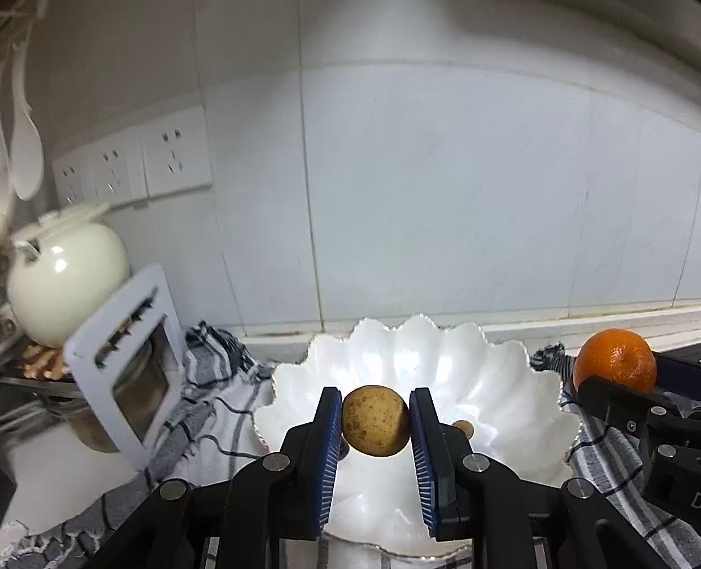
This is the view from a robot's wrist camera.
**Question:** Please determine how far apart the surface at (124,111) and the surface at (525,215) are. Round it.
**Answer:** 49 cm

**Question:** Which sits closer to the camera, the surface at (401,369) or the surface at (308,96), in this frame?
**Answer:** the surface at (308,96)

**Question:** For the surface at (525,215) and the surface at (282,358), which is farther from the camera?
**Answer:** the surface at (282,358)

**Question:** How far does the camera sit from the surface at (266,394)? Round it.
**Answer:** 39 cm

**Question:** How far is the surface at (124,111) from where the picture was taken? Round it.
**Answer:** 31 cm

